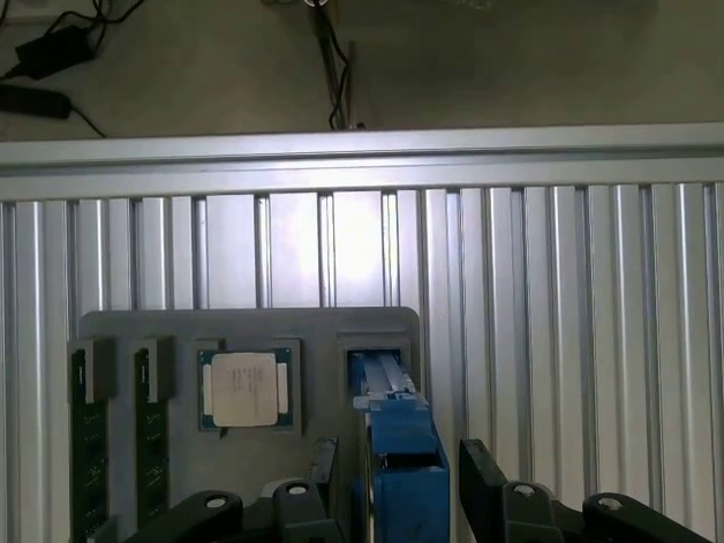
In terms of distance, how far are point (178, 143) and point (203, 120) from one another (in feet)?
3.124

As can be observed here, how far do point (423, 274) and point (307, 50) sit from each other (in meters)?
1.048

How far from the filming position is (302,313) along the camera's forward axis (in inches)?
10.66

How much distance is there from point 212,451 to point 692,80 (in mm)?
1385

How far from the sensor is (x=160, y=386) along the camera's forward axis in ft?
0.825

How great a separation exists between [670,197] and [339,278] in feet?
0.698

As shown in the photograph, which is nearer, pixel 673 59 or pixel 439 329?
pixel 439 329

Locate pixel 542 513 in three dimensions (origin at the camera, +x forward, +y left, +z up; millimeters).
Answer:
(96, -39, -52)

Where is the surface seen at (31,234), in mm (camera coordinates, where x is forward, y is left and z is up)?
(282, 207, 23)

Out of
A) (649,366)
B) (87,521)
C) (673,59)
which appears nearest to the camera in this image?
(87,521)

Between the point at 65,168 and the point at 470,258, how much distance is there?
0.260 meters

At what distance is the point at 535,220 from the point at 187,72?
3.698 ft

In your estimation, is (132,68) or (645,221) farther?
(132,68)

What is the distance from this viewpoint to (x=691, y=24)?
1.134 m

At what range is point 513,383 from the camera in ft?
0.905

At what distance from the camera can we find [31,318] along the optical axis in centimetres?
28.1

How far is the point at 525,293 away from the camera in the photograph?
279 millimetres

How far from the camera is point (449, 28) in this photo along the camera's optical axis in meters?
1.135

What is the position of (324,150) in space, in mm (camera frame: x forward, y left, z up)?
(281, 23, 75)

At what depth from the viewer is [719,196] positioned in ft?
0.919

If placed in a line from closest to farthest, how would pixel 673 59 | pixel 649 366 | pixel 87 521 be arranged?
pixel 87 521
pixel 649 366
pixel 673 59

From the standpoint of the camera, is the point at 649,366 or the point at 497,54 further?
the point at 497,54

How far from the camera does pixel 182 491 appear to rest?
268 mm
